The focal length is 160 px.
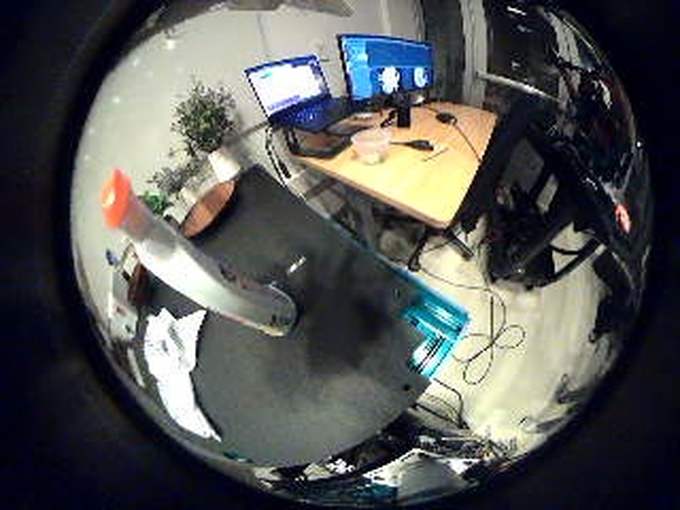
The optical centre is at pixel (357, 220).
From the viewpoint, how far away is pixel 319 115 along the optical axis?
1.595 feet

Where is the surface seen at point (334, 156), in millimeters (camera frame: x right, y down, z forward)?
(-94, -209, 541)

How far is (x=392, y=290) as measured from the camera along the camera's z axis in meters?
0.219

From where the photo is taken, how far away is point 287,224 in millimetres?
342

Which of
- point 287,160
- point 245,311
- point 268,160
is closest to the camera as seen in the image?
point 245,311

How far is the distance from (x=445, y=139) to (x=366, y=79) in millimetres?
548

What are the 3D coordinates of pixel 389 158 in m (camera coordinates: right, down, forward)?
(0.091, -0.180, 0.484)

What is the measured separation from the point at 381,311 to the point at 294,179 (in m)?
0.846

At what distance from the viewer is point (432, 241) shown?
3.571 ft

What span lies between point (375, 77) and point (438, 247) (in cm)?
115.5

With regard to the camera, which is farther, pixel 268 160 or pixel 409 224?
pixel 409 224

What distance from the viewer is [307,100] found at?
578mm

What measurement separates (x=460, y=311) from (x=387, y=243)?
3.154ft

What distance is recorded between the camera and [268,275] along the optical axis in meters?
0.259

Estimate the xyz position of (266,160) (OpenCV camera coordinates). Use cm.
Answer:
(-47.3, -27.4, 70.2)

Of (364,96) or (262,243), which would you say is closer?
(262,243)

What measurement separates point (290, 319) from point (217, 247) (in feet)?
1.044

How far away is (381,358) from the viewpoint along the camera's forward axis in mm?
158

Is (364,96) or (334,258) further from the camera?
(364,96)

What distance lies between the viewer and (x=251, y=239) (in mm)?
326

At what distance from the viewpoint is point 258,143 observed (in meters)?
0.634

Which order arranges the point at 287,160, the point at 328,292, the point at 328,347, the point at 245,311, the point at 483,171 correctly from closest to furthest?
the point at 245,311 → the point at 328,347 → the point at 328,292 → the point at 483,171 → the point at 287,160

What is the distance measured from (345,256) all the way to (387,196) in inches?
6.90
